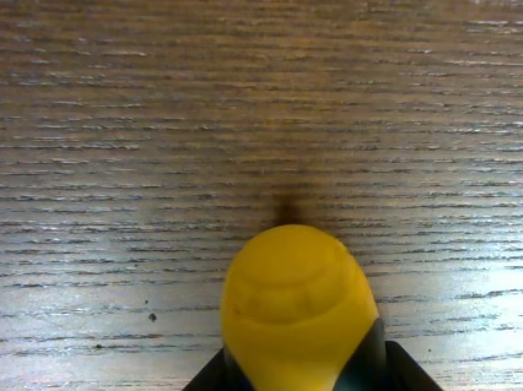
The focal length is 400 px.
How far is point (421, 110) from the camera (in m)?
0.07
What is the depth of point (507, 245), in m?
0.09
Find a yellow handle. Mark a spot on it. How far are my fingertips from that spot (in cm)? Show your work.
Where the fingertips would meet: pixel (311, 362), depth ≈ 9.5 cm
Yellow handle: pixel (298, 308), depth ≈ 6.7 cm
Forward = object depth - fingertip depth = 6.7 - 9.5 = -2.8 cm
Right of the fingertips ≈ -0.2 cm
Down from the fingertips ≈ -1.9 cm
Straight-line distance = sqrt(forward^2 + right^2 + down^2) = sqrt((-2.8)^2 + (-0.2)^2 + (-1.9)^2) = 3.4 cm
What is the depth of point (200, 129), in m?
0.07
